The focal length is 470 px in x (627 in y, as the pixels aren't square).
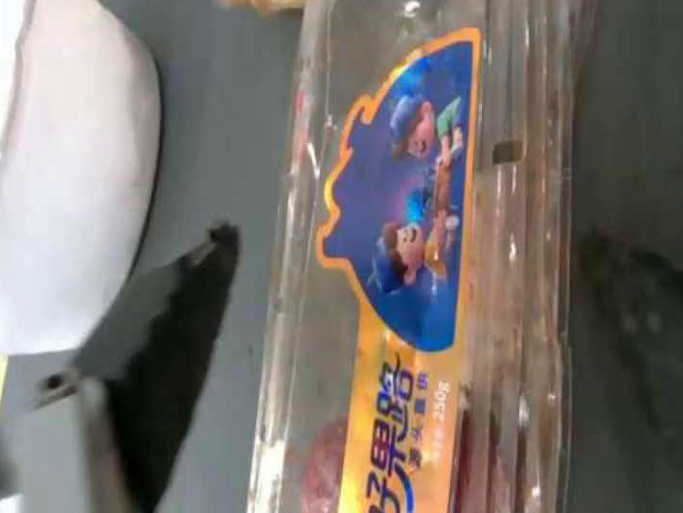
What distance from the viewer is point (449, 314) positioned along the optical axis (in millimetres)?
133

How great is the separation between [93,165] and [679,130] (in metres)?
0.297

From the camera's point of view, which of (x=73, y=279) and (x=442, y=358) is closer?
(x=442, y=358)

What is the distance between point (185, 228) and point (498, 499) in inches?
9.55

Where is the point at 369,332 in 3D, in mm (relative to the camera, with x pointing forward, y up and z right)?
(148, -18, 9)

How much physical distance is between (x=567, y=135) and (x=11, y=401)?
512 millimetres

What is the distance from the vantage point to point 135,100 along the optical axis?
1.055 feet

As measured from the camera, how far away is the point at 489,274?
0.425 feet

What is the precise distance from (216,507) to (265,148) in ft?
0.480

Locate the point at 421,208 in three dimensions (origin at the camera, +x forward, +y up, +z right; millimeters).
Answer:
(144, 11, 25)

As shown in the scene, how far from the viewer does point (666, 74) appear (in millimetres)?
132

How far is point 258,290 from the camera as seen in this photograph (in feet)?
0.822

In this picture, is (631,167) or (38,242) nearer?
(631,167)

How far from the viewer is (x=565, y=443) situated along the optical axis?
13.3cm

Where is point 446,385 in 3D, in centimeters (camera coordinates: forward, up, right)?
(13.0, -2.7, 3.0)

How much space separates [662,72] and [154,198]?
1.011 feet

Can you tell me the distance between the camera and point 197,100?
323 millimetres

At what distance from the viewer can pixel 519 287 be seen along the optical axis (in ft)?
0.418

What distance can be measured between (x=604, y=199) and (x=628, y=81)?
2.9 cm

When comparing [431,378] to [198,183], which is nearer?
[431,378]

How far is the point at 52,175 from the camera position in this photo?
27.3cm
